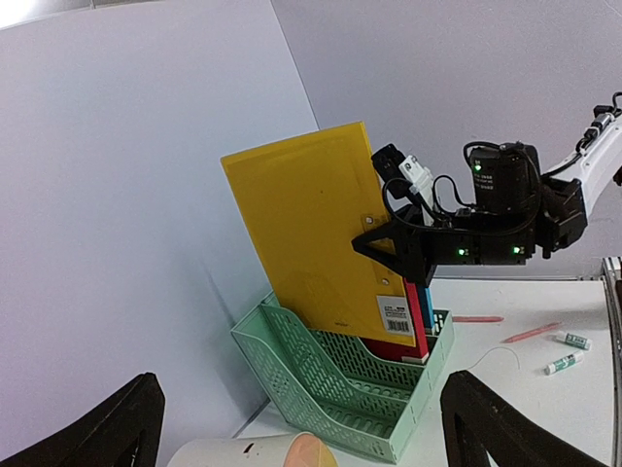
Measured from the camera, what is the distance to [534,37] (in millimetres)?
508

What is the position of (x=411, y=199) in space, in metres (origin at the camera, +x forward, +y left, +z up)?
(0.328, -0.113, 0.029)

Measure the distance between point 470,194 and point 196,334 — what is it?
2.386 ft

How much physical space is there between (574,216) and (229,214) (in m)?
0.61

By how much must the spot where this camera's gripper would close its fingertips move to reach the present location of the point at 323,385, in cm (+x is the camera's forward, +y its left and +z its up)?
(51.8, -4.3, -26.2)

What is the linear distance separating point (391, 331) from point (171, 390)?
1.395 feet

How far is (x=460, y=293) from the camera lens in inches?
31.70

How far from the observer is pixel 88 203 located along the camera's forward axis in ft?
1.51

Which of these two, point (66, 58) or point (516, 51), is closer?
point (66, 58)

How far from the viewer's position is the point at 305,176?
395 mm

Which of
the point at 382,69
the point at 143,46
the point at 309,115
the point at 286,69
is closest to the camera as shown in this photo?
the point at 143,46

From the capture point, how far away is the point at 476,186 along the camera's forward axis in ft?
0.91

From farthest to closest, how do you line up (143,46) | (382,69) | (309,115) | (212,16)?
1. (309,115)
2. (382,69)
3. (212,16)
4. (143,46)

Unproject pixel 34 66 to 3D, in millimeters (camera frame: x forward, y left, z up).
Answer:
(374, 440, 265)

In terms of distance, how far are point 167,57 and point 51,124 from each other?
0.27m

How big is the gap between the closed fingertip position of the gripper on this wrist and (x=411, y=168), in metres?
0.28

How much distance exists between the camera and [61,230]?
42.4 cm

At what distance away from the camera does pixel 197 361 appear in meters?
0.60

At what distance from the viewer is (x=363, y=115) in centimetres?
84.7

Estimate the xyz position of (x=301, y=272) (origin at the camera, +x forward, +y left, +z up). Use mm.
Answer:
(484, 0, -66)

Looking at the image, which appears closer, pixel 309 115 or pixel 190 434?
pixel 190 434

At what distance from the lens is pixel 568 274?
2.233ft

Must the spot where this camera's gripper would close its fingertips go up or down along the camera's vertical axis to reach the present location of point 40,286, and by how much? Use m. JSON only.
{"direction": "down", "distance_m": 0.036}

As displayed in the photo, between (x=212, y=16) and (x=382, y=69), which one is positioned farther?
(x=382, y=69)

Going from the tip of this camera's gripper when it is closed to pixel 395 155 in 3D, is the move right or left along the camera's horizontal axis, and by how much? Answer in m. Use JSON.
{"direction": "right", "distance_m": 0.093}

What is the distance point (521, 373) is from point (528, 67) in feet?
2.10

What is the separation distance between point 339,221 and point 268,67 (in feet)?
1.93
